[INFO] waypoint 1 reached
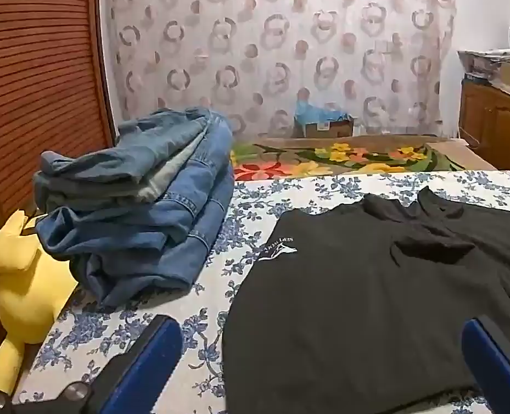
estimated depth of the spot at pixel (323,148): 1.45 m
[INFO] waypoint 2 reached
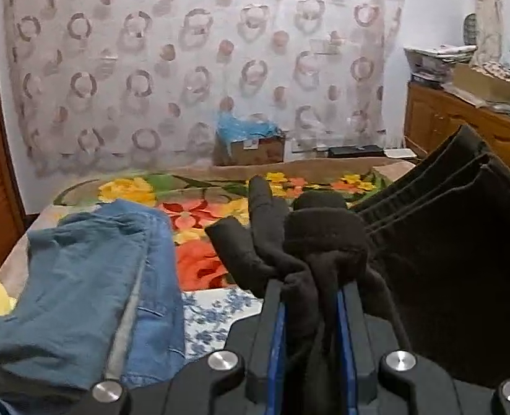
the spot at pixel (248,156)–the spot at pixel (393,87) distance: 1.04 m
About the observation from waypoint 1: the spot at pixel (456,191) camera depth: 0.43 m
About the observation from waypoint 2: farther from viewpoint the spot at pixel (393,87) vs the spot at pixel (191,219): the spot at pixel (393,87)
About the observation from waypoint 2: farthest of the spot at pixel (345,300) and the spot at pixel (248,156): the spot at pixel (248,156)
